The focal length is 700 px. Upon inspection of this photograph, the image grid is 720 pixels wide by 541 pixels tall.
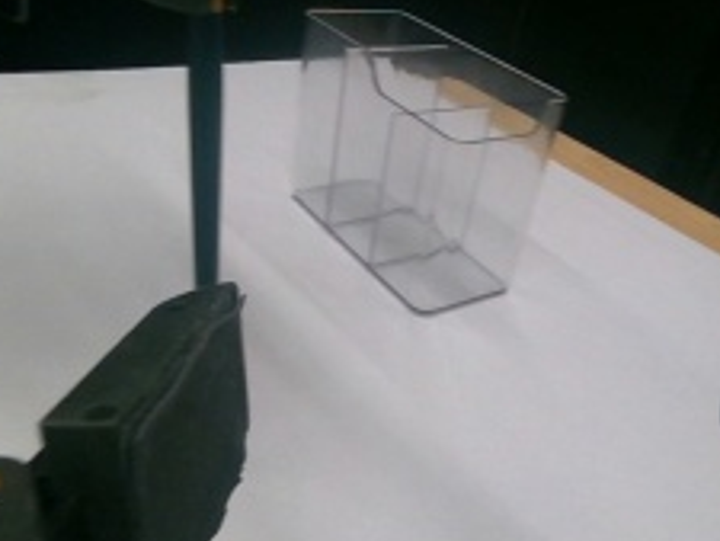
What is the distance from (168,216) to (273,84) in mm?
214

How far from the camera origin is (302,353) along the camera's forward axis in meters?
0.285

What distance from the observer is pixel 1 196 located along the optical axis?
1.149 feet

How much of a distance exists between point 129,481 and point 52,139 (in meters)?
0.388

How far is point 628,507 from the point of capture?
0.236 m

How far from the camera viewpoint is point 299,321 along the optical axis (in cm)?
30.2

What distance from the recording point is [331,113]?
0.340m

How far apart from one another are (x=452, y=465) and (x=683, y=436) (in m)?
0.101

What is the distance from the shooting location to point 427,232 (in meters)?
0.294

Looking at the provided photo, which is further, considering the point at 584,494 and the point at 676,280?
the point at 676,280

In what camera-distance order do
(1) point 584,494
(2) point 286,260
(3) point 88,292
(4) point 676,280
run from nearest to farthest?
(1) point 584,494 → (3) point 88,292 → (2) point 286,260 → (4) point 676,280

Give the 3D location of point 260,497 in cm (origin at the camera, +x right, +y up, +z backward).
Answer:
(-3.1, -7.2, -22.3)

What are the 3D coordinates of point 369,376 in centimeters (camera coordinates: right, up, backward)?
(0.4, -4.2, -27.8)

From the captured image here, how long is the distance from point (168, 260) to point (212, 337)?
258mm

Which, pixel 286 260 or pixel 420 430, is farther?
pixel 286 260

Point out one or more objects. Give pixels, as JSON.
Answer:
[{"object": "clear plastic compartmented box", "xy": [427, 152]}]

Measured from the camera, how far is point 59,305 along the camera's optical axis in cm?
28.9

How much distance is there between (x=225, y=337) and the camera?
0.083m
